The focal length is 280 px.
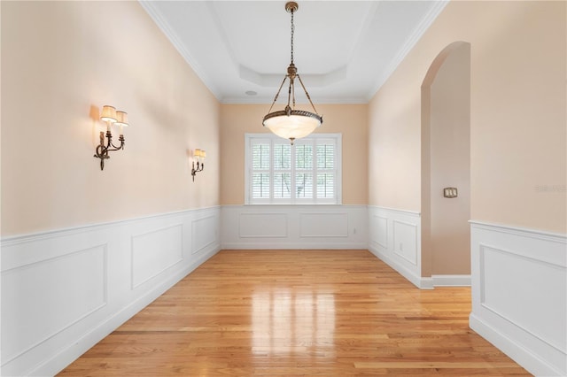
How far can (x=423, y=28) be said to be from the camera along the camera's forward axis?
3.38 metres

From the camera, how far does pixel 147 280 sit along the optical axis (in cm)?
306

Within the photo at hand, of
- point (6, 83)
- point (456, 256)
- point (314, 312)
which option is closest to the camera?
point (6, 83)

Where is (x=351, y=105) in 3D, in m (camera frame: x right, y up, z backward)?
(1.44, 1.76, -6.05)

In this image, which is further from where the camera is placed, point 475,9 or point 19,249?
point 475,9

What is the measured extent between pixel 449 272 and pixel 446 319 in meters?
1.10

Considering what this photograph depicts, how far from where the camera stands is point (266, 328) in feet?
8.20

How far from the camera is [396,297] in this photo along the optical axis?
3246 millimetres

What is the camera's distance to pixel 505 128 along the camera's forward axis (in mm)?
2152

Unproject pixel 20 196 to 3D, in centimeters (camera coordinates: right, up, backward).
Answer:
(-152, -4, -165)

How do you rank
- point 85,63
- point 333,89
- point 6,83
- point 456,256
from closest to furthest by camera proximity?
point 6,83 < point 85,63 < point 456,256 < point 333,89

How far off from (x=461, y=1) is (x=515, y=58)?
1056 millimetres

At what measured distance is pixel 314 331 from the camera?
2.44 m

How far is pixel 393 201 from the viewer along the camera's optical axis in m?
4.50

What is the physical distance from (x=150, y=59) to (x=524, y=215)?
3674 millimetres

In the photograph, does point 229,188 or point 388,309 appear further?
point 229,188

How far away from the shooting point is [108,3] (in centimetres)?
241

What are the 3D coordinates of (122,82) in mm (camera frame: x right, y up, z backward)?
(-1472, 969, -2609)

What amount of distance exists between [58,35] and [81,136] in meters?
0.67

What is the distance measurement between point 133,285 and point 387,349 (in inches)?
93.1

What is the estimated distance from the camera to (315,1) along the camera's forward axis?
3.22m

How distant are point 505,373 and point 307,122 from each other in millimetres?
2659

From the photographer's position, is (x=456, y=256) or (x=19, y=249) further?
(x=456, y=256)
